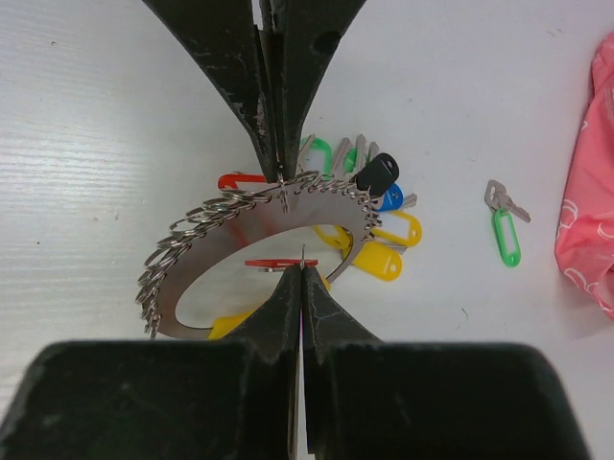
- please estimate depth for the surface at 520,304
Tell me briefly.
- I'd estimate 0.301 m.
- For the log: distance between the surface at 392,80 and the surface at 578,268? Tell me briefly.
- That's roughly 0.214 m.
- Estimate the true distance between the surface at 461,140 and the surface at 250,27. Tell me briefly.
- I get 0.258 m.
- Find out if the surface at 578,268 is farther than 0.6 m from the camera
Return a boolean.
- false
